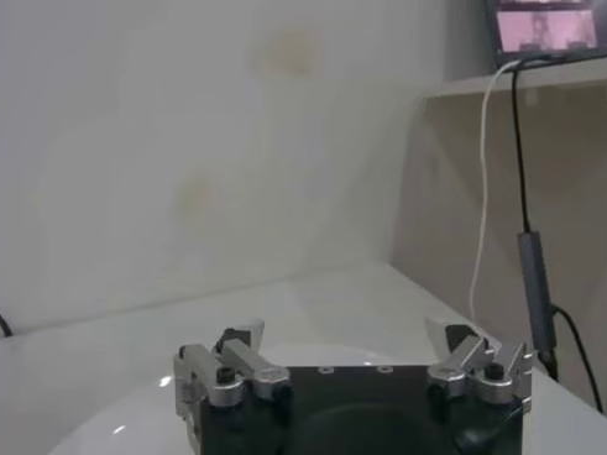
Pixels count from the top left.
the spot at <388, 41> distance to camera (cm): 59.9
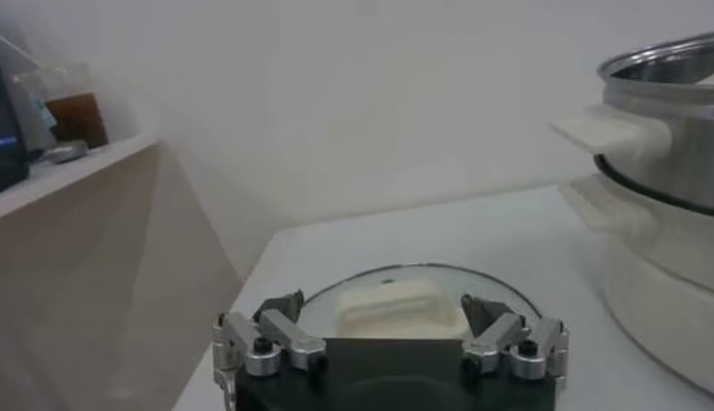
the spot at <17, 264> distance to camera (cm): 82.1
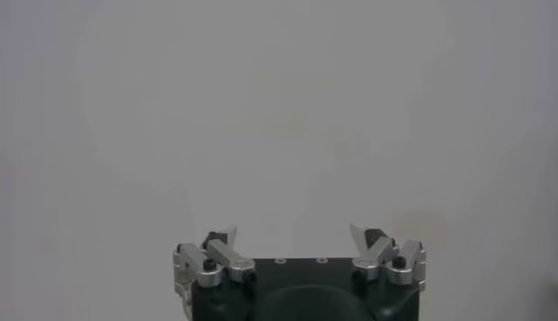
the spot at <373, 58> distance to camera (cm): 36.7
